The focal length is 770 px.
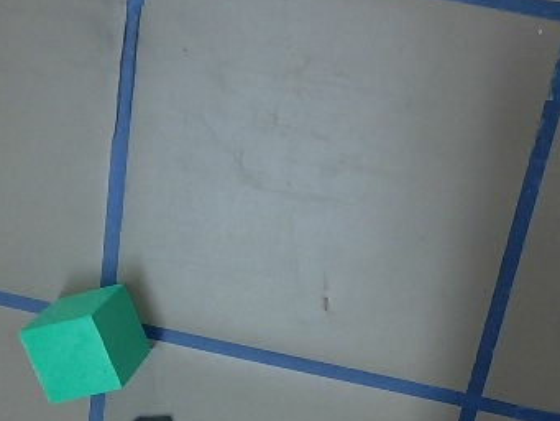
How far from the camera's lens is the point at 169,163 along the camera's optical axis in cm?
46.7

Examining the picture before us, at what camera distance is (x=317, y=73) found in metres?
0.43

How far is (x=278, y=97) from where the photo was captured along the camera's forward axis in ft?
1.45

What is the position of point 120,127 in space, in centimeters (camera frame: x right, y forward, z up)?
(-9.3, 46.6, 4.9)

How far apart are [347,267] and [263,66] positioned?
0.418 ft

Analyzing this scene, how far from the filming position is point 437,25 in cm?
41.3

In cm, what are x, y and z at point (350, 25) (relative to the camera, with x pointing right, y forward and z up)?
(3.9, 42.3, 10.1)

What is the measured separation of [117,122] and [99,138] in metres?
0.02

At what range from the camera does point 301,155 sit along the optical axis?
44.9 centimetres

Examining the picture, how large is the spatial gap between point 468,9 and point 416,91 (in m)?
0.05

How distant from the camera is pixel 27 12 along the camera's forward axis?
0.46 metres

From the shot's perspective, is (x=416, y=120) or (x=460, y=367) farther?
(x=460, y=367)

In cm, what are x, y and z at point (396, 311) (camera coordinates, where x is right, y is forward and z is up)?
(7.1, 46.4, -6.2)

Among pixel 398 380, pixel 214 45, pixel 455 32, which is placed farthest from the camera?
pixel 398 380

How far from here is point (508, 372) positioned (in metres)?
0.46

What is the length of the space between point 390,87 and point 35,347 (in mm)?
254

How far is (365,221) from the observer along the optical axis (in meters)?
0.45

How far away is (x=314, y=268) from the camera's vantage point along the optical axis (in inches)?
18.39

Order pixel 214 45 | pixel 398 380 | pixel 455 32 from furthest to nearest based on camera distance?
pixel 398 380, pixel 214 45, pixel 455 32

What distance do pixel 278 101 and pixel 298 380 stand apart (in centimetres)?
17.8

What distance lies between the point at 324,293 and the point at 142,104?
0.16 m
